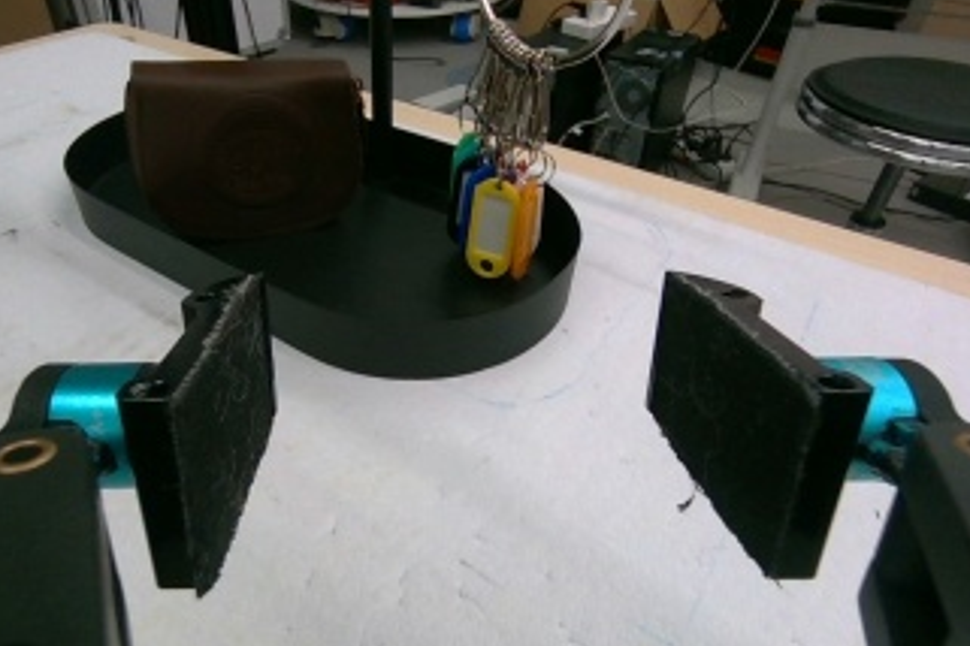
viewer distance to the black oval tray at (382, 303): 304 mm
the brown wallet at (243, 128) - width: 107 mm
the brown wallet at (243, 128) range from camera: 302 mm
